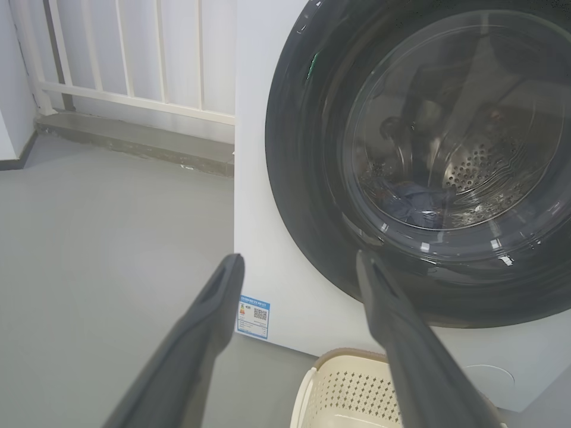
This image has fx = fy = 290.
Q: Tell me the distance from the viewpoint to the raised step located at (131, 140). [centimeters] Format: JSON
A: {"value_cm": 136.9}
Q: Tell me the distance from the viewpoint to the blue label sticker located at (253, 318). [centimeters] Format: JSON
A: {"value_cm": 57.4}
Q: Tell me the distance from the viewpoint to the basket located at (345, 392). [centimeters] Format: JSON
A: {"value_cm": 48.8}
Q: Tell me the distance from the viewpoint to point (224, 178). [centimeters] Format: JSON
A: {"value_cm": 131.7}
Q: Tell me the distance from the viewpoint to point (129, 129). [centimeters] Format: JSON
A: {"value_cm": 146.4}
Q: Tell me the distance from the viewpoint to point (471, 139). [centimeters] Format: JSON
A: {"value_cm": 33.8}
